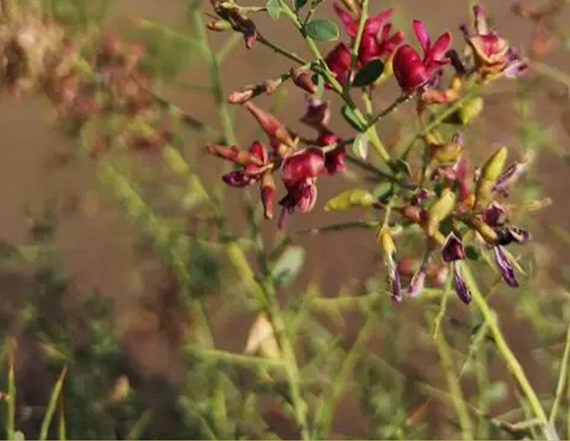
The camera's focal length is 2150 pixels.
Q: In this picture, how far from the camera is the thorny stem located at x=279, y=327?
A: Approximately 0.513 m.
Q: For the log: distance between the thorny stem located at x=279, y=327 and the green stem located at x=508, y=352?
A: Approximately 0.135 m.
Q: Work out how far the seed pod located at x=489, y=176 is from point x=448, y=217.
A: Approximately 0.010 m.
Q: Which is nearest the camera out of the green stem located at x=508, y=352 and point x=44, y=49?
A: The green stem located at x=508, y=352.
